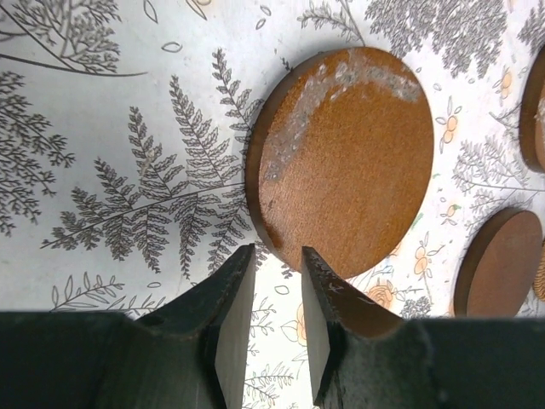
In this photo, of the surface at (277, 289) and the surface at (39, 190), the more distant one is the surface at (277, 289).
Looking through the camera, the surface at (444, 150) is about 22 cm away.
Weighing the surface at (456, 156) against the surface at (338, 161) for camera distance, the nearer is the surface at (338, 161).
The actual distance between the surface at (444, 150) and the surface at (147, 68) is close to 18 cm.
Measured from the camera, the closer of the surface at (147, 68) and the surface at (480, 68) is the surface at (147, 68).
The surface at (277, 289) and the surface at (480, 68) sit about 18 cm from each other.
